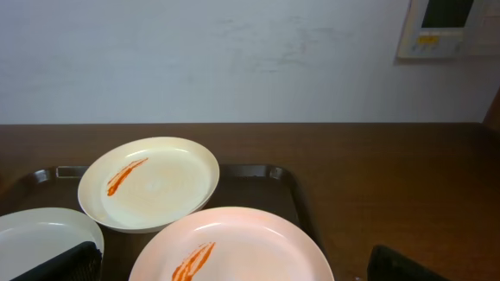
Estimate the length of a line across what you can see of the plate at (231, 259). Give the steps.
True size: about 18.4 cm
Edges: (137, 259), (325, 259)
Apparent size = 325 - 137 = 188 px
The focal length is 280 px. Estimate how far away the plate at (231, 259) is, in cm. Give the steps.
Depth = focal length * true size / apparent size = 280 * 18.4 / 188 = 27.4 cm
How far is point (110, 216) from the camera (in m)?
0.35
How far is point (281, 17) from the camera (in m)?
0.53
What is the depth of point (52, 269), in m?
0.07
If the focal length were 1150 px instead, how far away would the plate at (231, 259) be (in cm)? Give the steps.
Depth = focal length * true size / apparent size = 1150 * 18.4 / 188 = 112.6 cm
